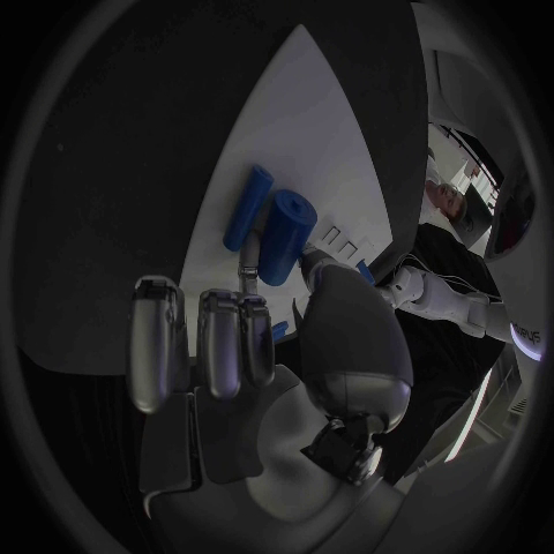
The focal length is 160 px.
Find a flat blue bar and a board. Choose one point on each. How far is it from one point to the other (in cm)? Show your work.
Flat blue bar: at (245, 207), depth ≈ 9.6 cm
Board: at (312, 128), depth ≈ 8.4 cm
Offset in the image plane ≈ 6.1 cm
Depth offset = 9.6 − 8.4 = 1.2 cm
Straight-line distance = √(offset in the image plane² + depth offset²) = √(6.1² + 1.2²) = 6.2 cm
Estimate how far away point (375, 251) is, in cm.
29.3
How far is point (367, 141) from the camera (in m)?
0.10
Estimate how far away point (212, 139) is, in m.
0.07
